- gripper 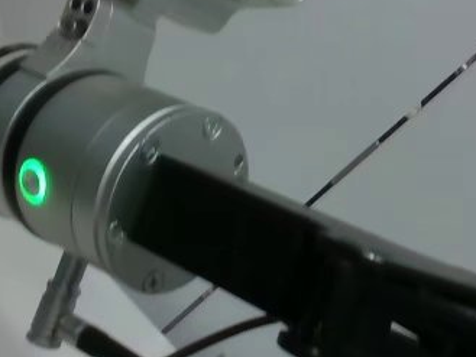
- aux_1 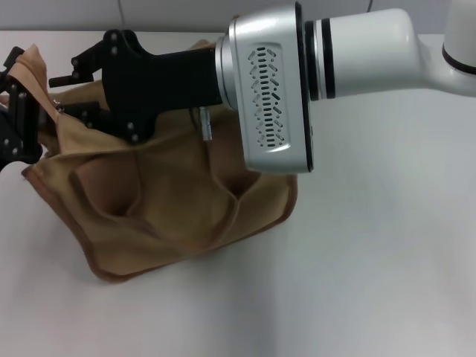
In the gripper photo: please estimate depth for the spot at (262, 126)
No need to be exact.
about 26 inches
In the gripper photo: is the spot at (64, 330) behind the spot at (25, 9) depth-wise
no
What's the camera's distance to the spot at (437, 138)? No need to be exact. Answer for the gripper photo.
about 25 inches
